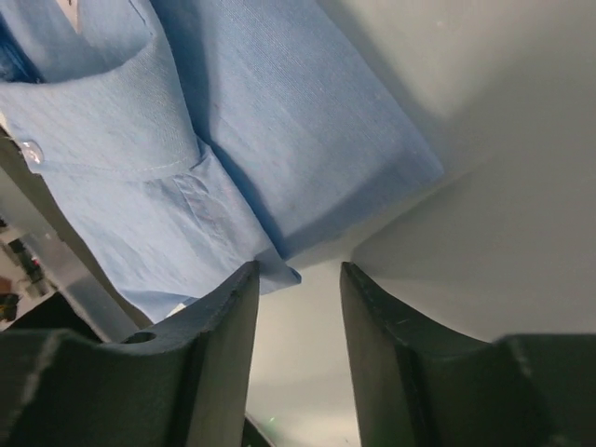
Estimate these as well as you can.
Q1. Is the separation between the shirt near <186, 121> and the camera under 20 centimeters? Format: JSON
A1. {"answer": true}

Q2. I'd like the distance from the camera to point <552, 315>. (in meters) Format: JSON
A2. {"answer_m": 0.115}

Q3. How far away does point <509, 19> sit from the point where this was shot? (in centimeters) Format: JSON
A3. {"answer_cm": 8.3}

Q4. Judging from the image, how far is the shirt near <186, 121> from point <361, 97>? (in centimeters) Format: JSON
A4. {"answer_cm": 6.7}

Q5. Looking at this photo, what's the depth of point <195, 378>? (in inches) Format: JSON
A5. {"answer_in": 2.4}

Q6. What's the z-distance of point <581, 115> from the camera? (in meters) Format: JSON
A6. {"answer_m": 0.084}

